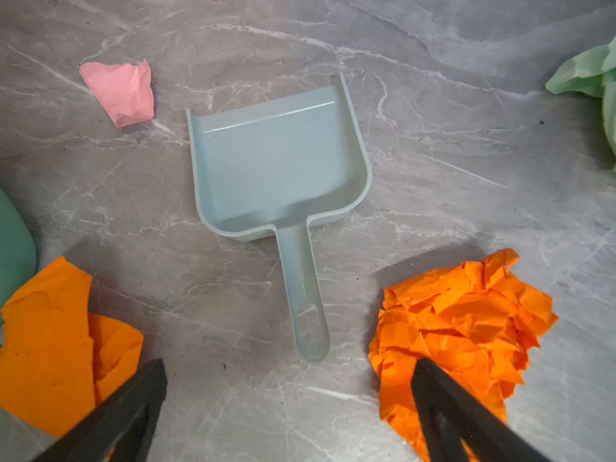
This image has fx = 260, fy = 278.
If the image is rotated 180 degrees, which side of the orange scrap at [464, 316] does the pale grey-blue plastic dustpan at [279, 158] end up on: left or right?

Right.

Would moving the pale grey-blue plastic dustpan at [279, 158] rightward in the camera view bring it horizontally closer to the orange scrap at [464, 316]?

Yes.

Counting pixel rows from the top of the image, which of the pale grey-blue plastic dustpan at [279, 158] or the orange scrap at [464, 316] has the higher row index?

The orange scrap.

